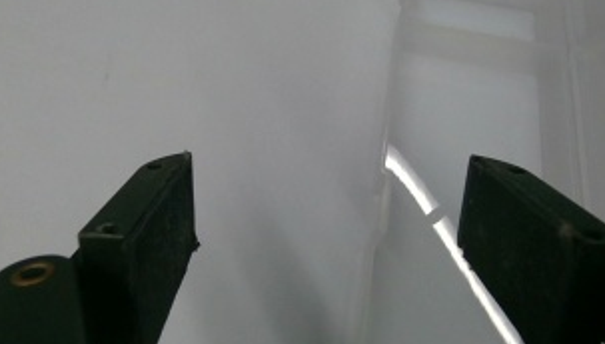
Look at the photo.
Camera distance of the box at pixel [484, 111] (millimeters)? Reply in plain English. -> Roughly 193mm from the viewpoint.
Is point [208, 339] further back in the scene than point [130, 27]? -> No
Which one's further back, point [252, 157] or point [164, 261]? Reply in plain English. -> Farther: point [252, 157]
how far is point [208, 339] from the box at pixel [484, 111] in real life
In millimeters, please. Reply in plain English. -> Somewhere around 147mm.
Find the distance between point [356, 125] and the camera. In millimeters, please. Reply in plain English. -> It's about 187mm away.
